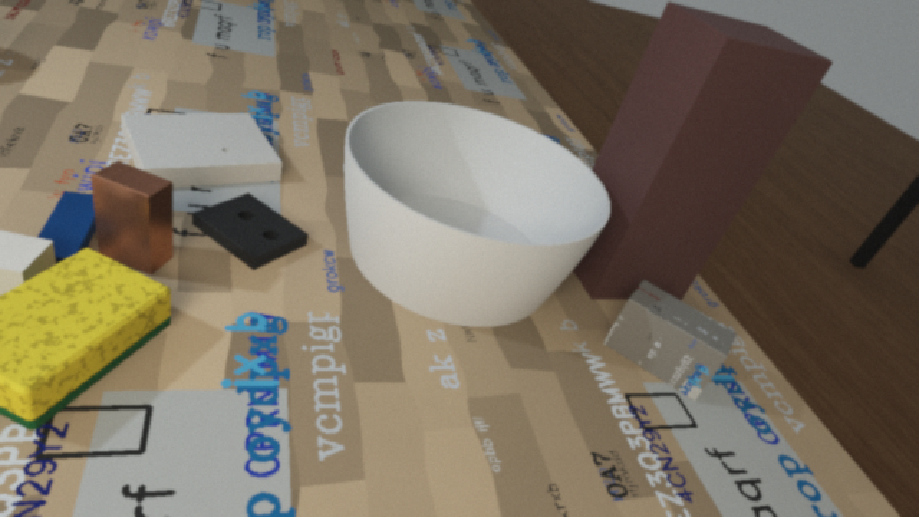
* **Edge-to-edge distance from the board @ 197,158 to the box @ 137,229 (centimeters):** 6.0
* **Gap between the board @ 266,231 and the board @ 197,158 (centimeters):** 2.9
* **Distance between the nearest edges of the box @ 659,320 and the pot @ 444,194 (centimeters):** 4.1
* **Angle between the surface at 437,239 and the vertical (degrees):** 7
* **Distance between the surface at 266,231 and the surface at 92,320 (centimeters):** 13.8
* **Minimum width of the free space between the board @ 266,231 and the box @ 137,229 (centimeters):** 3.1
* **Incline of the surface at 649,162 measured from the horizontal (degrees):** 90
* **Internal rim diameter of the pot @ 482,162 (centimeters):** 18.6
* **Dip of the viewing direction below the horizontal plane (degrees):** 35
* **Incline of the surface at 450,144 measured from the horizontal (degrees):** 79
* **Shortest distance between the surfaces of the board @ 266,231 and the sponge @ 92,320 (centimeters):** 6.7
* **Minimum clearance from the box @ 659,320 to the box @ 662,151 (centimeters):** 2.6
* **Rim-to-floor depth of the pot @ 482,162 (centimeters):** 7.8
